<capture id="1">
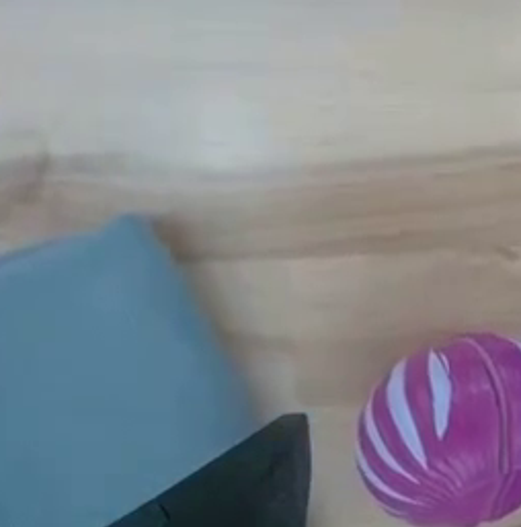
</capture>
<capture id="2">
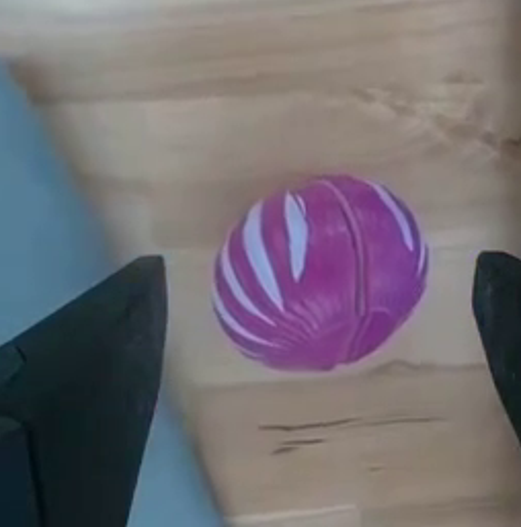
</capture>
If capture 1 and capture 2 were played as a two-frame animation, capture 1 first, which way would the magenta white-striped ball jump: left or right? left
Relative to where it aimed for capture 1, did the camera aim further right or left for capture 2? right
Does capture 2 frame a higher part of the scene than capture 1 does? no
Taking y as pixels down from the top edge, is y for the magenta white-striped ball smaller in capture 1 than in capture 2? no
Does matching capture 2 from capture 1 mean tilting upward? no
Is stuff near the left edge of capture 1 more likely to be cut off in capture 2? yes
